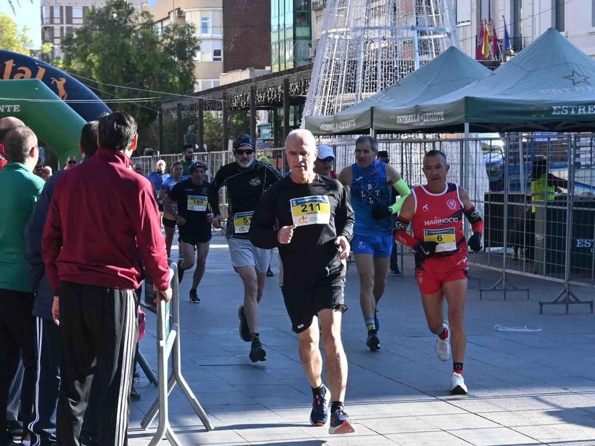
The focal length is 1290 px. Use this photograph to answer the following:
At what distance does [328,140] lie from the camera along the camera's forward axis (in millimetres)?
26855

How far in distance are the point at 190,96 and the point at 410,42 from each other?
2652 centimetres

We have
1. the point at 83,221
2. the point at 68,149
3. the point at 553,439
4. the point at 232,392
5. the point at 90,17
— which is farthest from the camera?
the point at 90,17

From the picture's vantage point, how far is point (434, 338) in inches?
461

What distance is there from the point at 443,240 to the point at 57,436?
12.5 feet

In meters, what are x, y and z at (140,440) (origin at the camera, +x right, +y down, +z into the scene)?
(-0.93, 1.29, 7.56)

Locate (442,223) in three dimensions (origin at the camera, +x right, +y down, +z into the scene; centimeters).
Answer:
(104, 0, 926)

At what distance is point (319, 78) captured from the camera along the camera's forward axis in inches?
1021

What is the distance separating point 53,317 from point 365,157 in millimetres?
5763

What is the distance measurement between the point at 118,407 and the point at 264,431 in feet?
6.22

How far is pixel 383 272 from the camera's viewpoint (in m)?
11.5

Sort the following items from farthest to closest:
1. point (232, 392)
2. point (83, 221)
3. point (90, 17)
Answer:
point (90, 17) > point (232, 392) > point (83, 221)

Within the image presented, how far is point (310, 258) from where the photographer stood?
7.92 metres

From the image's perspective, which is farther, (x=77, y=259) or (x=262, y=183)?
(x=262, y=183)

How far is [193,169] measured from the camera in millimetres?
14007

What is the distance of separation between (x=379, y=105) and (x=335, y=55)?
19.5ft

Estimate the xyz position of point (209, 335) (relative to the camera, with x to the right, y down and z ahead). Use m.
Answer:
(-0.83, 1.07, 12.16)

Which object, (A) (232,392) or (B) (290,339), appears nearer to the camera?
(A) (232,392)

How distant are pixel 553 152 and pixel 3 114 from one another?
60.2 feet

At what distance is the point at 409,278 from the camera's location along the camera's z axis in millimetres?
18219

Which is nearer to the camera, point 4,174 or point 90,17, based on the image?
point 4,174

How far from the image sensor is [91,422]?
6614 millimetres

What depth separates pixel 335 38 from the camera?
2563 cm
